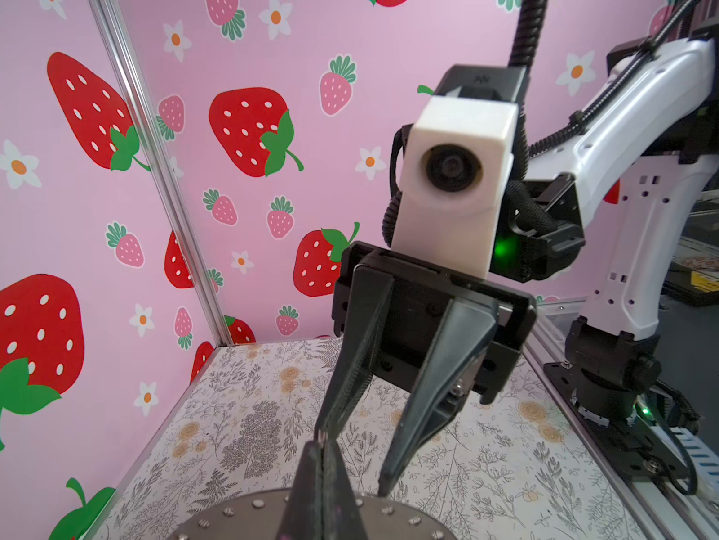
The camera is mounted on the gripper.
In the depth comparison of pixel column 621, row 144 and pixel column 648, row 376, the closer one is pixel column 621, row 144.
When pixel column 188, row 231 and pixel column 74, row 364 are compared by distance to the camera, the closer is pixel column 74, row 364.
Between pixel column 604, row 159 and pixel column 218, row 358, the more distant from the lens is pixel column 218, row 358.
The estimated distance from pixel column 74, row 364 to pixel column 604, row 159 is 712 millimetres.
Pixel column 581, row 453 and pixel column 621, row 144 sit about 375 millimetres from each other.
